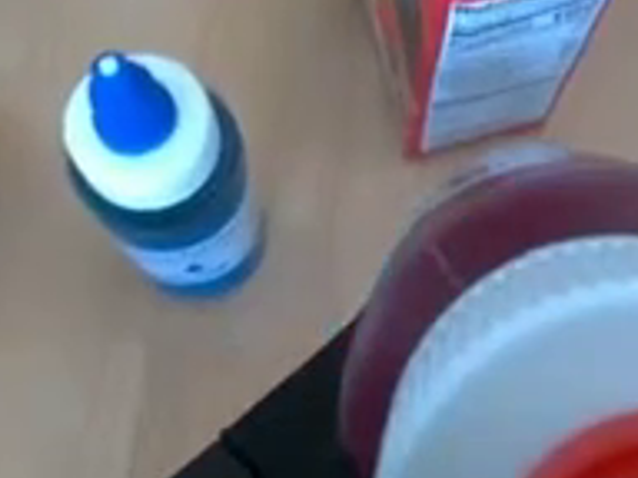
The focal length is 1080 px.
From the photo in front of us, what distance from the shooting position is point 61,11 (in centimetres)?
31.6

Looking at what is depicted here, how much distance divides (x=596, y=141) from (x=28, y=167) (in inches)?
6.21

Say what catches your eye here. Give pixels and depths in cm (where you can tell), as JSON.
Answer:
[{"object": "blue-capped bottle", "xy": [161, 174], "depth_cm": 20.7}, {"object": "red-capped bottle", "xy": [626, 459]}]

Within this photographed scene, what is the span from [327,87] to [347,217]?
3.8 centimetres

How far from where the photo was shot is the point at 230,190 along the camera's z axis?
0.230 m

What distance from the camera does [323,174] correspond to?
302mm

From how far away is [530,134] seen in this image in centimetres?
30.2

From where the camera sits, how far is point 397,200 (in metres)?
0.299

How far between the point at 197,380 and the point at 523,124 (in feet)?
0.365

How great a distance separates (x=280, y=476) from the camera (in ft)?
0.234

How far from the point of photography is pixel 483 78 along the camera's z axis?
0.245 meters

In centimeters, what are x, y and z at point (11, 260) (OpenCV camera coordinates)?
(-8.0, 0.5, 30.0)

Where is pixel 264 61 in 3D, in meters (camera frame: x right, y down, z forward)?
(-0.015, -0.051, 0.310)

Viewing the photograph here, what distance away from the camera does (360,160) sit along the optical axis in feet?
0.991

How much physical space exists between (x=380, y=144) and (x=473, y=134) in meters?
0.028
